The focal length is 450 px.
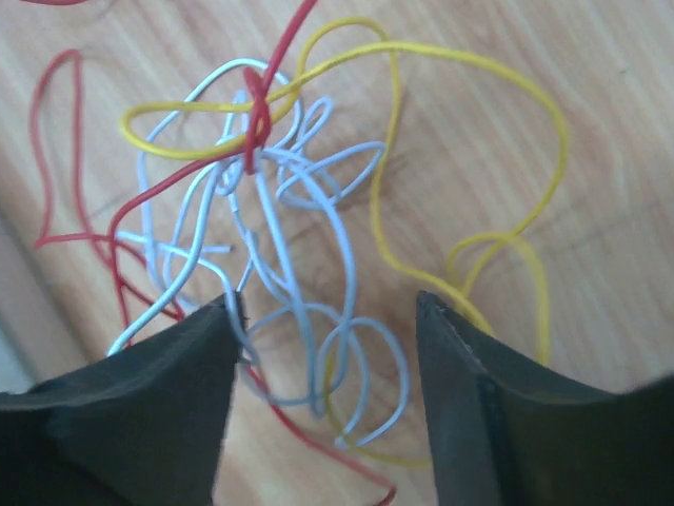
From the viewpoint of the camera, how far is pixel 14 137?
175 millimetres

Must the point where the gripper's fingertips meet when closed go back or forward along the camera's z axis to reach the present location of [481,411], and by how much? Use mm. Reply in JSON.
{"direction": "back", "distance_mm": 69}

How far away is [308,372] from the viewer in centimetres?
16.4

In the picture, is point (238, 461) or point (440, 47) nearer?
point (440, 47)

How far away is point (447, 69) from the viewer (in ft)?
0.451

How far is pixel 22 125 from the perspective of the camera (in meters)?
0.173

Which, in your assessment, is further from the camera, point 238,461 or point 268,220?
point 238,461

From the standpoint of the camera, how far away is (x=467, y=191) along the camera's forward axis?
0.468 feet

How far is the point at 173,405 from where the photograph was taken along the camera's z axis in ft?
0.312

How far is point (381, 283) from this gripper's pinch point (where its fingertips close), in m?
0.021

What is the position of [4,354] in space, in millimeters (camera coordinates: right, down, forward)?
(-119, 37, 163)

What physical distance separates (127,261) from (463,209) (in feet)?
0.413

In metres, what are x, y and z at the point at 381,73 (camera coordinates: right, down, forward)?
(0.014, -0.057, 0.142)

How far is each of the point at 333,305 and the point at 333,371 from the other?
0.025 metres

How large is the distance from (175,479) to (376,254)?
88 mm

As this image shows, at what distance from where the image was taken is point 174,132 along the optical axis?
161 millimetres

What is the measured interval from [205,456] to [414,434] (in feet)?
0.253

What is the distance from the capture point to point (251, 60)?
0.490ft

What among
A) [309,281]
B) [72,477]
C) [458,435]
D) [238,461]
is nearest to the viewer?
[72,477]

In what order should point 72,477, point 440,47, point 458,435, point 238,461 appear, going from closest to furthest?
point 72,477, point 458,435, point 440,47, point 238,461

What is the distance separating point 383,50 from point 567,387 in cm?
11.1

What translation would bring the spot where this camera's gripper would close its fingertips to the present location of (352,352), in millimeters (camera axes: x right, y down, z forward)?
(9, 18, 12)

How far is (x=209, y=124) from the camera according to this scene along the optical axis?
0.516ft

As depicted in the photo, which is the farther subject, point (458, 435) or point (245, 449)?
point (245, 449)

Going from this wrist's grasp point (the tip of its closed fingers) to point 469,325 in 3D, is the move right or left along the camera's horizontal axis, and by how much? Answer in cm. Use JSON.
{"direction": "right", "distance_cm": 3.6}

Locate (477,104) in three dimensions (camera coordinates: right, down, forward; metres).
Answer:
(0.043, -0.045, 0.137)

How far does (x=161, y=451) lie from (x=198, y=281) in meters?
0.087
